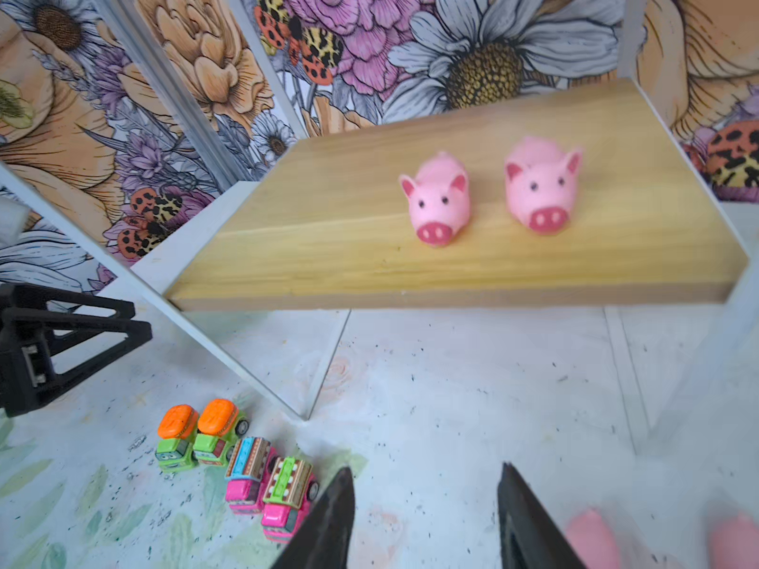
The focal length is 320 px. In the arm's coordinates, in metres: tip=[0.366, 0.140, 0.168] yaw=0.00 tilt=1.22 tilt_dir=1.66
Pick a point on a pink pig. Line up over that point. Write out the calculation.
Pink pig: pixel (439, 188)
Where the gripper would land: (481, 555)
Error right in the image ≈ 0.015 m (measured in the arm's xy plane; from this camera angle, the point appears left of the landing spot)
Error up in the image ≈ 0.107 m
Image right, in the arm's axes = (cos(yaw), sin(yaw)) = (cos(0.00), sin(0.00)) = (1.000, 0.000)
Image up, in the arm's axes = (-sin(yaw), cos(yaw)) = (0.000, 1.000)
Move = error right × image right + error up × image up = 0.015 × (1.000, 0.000) + 0.107 × (0.000, 1.000) = (0.015, 0.107) m
Target = tip + move = (0.366, 0.140) + (0.015, 0.107) = (0.381, 0.247) m
Distance to move = √(0.015² + 0.107²) = 0.108 m
Lined up before the move (within 0.02 m)? 0.108 ≥ 0.02, so no
